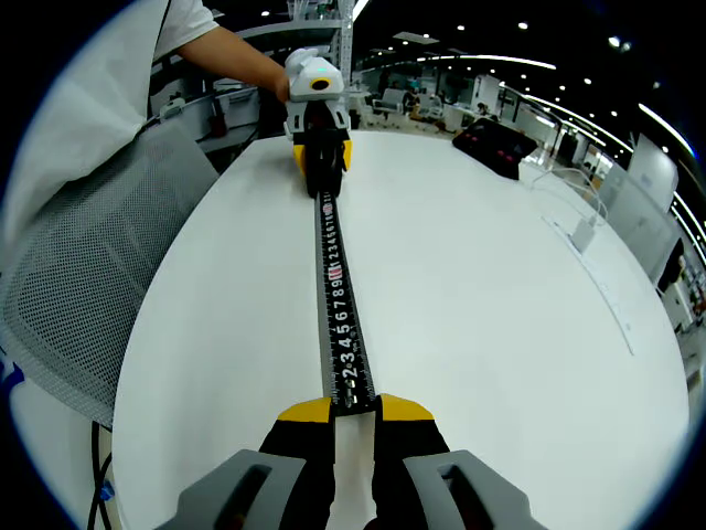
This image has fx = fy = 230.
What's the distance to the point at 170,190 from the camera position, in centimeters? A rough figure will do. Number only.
25
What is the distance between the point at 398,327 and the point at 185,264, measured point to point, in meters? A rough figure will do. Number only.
0.21
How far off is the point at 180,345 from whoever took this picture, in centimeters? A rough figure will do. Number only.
13
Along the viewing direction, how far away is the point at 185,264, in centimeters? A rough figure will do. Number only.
19
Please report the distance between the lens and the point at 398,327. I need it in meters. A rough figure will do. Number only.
0.16
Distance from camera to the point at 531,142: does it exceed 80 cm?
no
